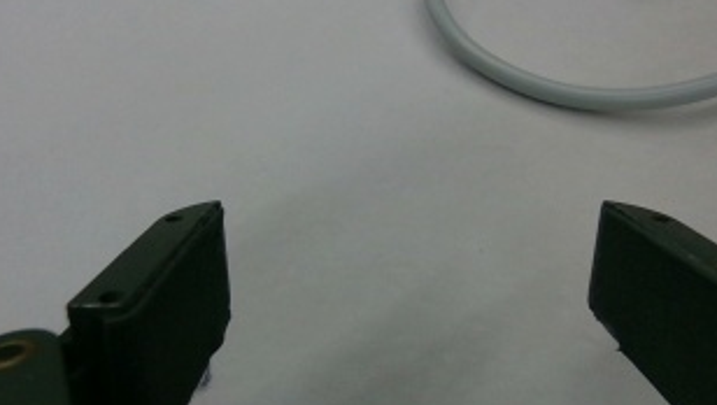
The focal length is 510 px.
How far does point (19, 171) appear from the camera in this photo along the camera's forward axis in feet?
0.608

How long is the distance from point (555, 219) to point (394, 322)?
5.6cm

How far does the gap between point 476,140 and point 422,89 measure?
30mm

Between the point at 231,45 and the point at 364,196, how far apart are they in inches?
3.76

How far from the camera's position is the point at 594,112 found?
165mm

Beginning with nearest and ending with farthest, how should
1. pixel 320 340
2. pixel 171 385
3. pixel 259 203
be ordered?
pixel 171 385
pixel 320 340
pixel 259 203

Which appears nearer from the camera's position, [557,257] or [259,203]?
[557,257]

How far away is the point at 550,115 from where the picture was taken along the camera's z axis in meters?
0.167

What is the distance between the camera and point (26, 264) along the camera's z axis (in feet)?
0.536

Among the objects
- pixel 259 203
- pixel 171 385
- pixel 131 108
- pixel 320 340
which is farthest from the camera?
pixel 131 108

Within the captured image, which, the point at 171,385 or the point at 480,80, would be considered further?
the point at 480,80

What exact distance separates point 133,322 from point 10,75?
0.206 m

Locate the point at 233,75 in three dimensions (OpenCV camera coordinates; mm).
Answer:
(-49, -50, 198)

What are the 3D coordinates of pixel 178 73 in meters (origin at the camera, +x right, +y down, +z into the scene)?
(-0.072, -0.052, 0.203)

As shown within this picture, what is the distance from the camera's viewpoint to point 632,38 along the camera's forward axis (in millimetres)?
179

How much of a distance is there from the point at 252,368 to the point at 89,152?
10.6 cm

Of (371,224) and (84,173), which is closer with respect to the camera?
(371,224)

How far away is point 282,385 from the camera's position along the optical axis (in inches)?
5.22

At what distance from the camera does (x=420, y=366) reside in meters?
0.130

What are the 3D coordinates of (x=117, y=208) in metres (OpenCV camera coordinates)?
(-0.081, 0.002, 0.171)

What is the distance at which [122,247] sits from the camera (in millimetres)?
160

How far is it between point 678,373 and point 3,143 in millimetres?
225

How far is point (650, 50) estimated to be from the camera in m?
0.175
